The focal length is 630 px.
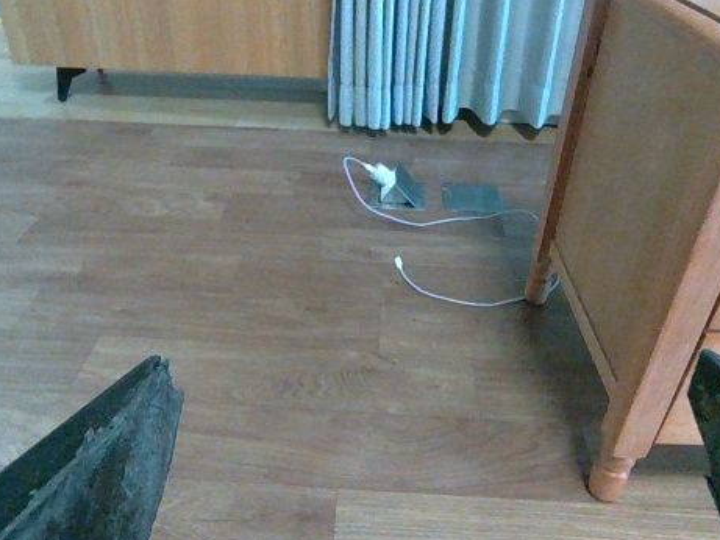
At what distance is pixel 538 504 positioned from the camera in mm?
708

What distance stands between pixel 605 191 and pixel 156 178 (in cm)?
99.0

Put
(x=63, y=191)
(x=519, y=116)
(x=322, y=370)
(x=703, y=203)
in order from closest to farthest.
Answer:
(x=703, y=203) < (x=322, y=370) < (x=63, y=191) < (x=519, y=116)

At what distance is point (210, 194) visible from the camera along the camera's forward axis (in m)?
1.31

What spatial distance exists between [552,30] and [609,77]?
2.954 feet

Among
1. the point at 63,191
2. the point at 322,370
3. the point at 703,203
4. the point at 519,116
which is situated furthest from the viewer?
the point at 519,116

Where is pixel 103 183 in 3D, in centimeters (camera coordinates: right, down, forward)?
(-55.7, -18.9, 135.3)

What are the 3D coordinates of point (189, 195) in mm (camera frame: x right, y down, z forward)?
(-358, -157, 1313)

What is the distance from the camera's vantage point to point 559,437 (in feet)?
2.60

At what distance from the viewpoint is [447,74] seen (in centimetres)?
155.3

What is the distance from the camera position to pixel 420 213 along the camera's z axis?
127.3cm

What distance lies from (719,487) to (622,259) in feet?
1.98

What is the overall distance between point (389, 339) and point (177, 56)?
3.597 feet

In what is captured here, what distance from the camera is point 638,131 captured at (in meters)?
0.61

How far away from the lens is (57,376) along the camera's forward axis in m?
0.87

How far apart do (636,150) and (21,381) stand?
0.83m

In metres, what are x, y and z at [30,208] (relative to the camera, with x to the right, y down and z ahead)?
(-0.665, -0.125, 1.254)

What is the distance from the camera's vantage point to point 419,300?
103.1 centimetres

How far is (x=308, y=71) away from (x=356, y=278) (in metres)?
0.79

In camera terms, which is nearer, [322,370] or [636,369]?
[636,369]

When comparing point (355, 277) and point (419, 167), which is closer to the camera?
point (355, 277)

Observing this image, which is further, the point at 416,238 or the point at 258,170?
the point at 258,170

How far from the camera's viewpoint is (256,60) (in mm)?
1629
